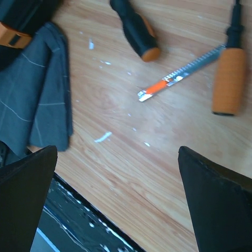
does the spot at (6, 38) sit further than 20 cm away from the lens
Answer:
yes
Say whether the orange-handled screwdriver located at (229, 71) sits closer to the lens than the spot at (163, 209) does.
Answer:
yes
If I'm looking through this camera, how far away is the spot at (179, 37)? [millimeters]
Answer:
233 mm, roughly.
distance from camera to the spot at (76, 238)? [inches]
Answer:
The depth is 13.7 in.
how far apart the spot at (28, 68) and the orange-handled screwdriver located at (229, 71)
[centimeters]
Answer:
Close to 30.5 cm.
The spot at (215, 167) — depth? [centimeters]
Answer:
That's 10.2 cm.
